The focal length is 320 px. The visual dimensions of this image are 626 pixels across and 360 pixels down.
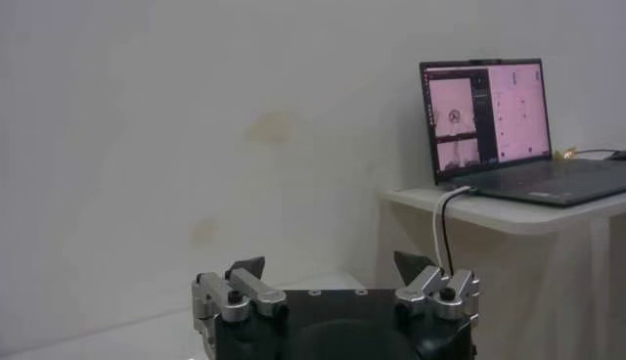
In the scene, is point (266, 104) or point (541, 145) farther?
point (541, 145)

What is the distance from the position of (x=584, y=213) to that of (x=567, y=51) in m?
0.738

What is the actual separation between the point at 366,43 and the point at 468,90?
0.241 metres

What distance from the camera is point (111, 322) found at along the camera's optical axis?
57.0 centimetres

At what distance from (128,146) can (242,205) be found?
0.737 feet

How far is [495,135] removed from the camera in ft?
2.349

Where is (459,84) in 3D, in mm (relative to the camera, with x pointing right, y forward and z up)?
(306, 681, 216)

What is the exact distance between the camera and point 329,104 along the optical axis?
0.674 m

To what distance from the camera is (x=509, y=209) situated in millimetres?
460

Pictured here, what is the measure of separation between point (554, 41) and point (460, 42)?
330mm

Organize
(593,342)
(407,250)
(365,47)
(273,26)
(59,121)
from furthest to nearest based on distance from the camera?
(593,342) > (407,250) > (365,47) > (273,26) > (59,121)

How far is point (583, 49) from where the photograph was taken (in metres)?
0.922

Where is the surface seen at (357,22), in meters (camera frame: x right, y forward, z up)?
(0.089, 0.683, 0.349)

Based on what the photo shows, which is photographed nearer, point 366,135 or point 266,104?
point 266,104

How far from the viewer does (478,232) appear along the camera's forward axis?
31.64 inches

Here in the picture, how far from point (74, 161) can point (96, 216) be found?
9.8 cm

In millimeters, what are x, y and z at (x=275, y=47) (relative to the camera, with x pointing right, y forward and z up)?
(-79, 629, 272)

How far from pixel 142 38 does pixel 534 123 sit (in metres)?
0.856

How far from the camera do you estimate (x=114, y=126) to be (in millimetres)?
550

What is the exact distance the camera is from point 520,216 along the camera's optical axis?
41.9cm

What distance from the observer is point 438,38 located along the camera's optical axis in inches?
29.70

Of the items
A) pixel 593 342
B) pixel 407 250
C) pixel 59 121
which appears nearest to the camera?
pixel 59 121

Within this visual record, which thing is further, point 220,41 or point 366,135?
point 366,135
